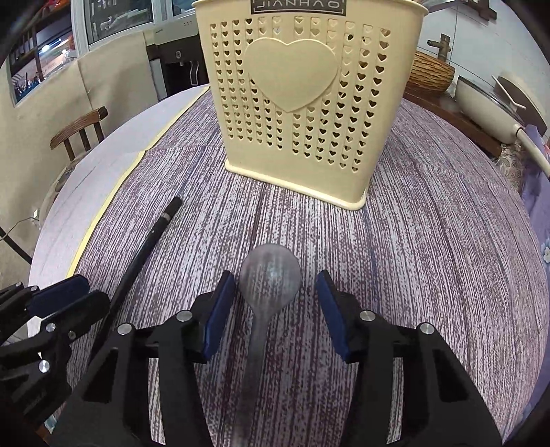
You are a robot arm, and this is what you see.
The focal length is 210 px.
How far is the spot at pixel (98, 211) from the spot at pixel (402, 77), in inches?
10.8
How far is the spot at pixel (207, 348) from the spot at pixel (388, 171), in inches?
8.6
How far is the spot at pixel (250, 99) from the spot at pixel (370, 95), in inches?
3.1
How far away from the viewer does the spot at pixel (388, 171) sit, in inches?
7.7
